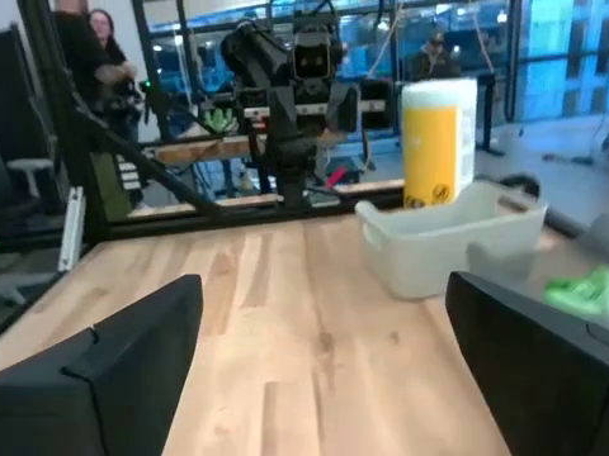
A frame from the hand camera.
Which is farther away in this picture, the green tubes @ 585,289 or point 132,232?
I'd go with point 132,232.
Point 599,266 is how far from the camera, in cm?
Maybe 44.2cm.
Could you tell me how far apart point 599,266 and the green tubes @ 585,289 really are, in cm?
I'd say 5.8cm.
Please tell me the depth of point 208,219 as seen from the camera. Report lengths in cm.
Estimated at 75.0cm.
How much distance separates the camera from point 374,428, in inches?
Looks like 12.2in.
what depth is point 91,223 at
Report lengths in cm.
71.8cm, roughly.
